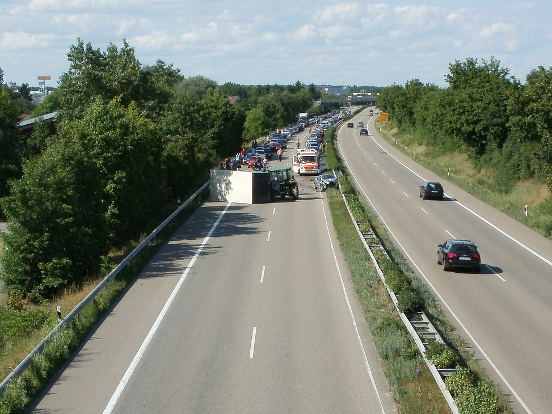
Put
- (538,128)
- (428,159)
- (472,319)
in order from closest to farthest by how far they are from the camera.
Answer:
(472,319)
(538,128)
(428,159)

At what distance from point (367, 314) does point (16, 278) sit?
12832 mm

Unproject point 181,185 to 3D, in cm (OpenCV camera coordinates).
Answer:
(-651, -150, 4346)

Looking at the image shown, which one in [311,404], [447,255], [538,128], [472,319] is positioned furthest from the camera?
[538,128]

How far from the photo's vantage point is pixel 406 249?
3058 cm

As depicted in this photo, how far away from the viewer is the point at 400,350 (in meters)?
15.4

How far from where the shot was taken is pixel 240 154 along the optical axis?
68.2m

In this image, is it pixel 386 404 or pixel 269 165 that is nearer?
pixel 386 404

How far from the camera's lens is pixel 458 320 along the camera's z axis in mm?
19975

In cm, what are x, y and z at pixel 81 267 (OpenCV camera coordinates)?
(-752, 234, 2454)

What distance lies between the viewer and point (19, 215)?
2319cm

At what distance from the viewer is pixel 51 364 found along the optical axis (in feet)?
47.3

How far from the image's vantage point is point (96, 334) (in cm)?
1722

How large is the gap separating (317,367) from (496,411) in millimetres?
4316

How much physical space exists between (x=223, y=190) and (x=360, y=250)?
744 inches

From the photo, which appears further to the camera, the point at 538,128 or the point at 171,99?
the point at 171,99

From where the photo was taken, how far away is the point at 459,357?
49.5ft

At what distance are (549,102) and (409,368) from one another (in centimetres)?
3274

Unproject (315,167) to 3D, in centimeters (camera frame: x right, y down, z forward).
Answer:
(364, -371, 5840)

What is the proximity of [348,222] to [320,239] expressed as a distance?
11.5 ft

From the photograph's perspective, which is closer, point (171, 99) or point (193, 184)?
point (193, 184)

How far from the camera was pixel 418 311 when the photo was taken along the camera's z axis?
18.4 meters

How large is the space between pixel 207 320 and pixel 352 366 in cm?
523
